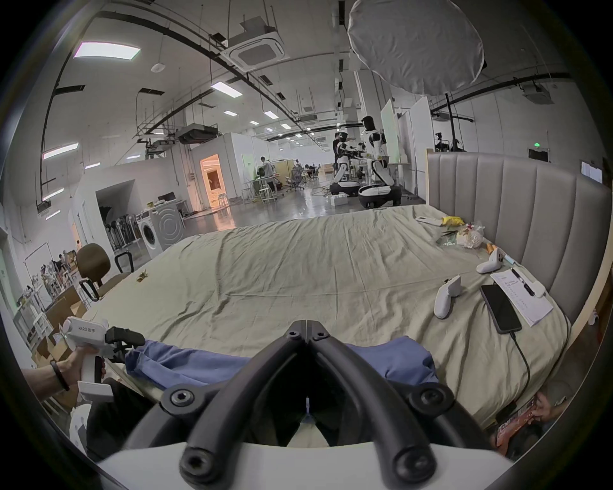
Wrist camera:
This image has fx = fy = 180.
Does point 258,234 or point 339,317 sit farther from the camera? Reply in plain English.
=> Comparing how far point 258,234 and point 339,317 are from the camera, the farther is point 258,234.
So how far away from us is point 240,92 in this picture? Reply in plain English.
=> The distance between the lens and point 240,92 is 362.3 centimeters.
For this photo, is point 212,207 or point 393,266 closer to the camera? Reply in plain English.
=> Between point 212,207 and point 393,266, the lens is nearest to point 393,266.
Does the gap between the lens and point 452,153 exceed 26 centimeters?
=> Yes
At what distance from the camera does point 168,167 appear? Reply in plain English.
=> From the lens, point 168,167 is about 586.5 centimeters away.
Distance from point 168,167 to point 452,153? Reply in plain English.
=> A string stretched from point 452,153 to point 168,167 would measure 897.4 centimeters.
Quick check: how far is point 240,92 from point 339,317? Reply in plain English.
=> Point 240,92 and point 339,317 are 575.8 centimeters apart.
